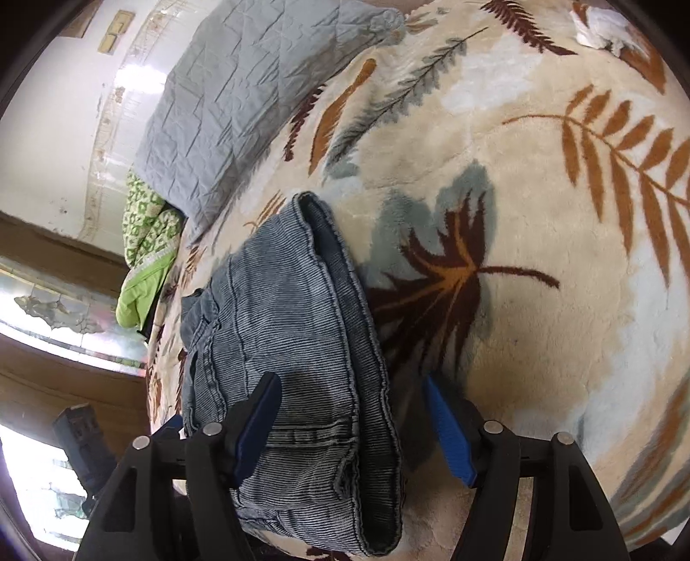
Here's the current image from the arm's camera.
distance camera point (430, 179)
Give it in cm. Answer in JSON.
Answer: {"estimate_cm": 15.1}
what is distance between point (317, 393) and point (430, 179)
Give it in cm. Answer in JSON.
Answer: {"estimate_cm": 14.4}
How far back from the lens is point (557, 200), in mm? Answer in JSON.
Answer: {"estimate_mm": 92}
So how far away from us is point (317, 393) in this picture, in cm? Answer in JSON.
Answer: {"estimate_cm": 12.5}
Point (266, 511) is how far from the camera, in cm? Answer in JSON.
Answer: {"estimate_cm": 11.9}
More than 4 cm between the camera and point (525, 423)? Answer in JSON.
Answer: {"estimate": true}
